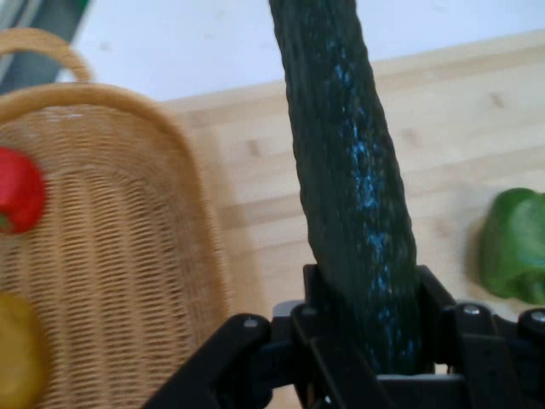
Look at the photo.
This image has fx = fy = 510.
### Where along the depth axis is the spot at column 98, row 162, counting from the camera? Roughly is fine.
Approximately 19 inches.

### What's the depth of the cucumber at pixel column 354, row 213 in this frame? Roughly is fine.
6 inches or so.

### Camera-to-spot at column 72, row 135 range? Roughly is fine.
It's roughly 19 inches from the lens.

